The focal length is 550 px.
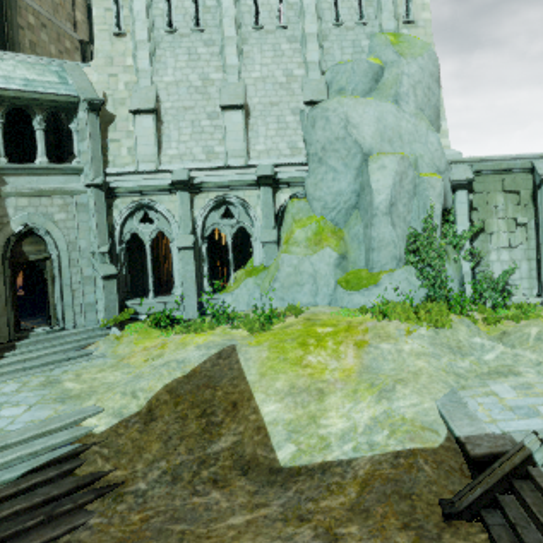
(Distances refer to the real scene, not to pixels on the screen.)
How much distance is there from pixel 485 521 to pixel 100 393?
409 inches

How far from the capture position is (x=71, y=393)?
1630 cm

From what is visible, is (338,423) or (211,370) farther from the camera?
(211,370)

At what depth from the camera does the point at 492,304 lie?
20867 millimetres

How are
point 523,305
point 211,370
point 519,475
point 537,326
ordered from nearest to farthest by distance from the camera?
point 519,475 < point 211,370 < point 537,326 < point 523,305

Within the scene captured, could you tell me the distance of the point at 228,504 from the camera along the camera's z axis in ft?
37.6

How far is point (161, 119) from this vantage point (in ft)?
71.0

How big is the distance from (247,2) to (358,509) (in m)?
18.7

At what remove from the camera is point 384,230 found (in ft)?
61.6

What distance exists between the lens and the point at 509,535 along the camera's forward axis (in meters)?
8.92

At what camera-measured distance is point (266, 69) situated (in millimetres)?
21286

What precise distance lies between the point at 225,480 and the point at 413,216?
1117 cm

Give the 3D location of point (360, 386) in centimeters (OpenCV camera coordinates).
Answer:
(230, 283, 1394)

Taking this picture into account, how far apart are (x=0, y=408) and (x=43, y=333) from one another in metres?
5.60

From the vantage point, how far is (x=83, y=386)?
16.8 m

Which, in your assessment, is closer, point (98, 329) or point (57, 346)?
point (57, 346)

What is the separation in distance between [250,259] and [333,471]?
1324 centimetres

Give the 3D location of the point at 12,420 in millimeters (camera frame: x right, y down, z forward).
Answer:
(-6179, 3520, 14578)

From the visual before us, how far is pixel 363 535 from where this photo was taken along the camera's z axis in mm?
9729

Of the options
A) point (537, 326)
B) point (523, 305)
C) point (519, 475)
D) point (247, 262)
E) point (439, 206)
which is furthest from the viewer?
point (247, 262)

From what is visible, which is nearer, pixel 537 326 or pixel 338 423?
pixel 338 423

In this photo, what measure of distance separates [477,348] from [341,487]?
7005mm

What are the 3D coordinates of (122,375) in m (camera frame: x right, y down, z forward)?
(-4.37, 3.04, 17.52)
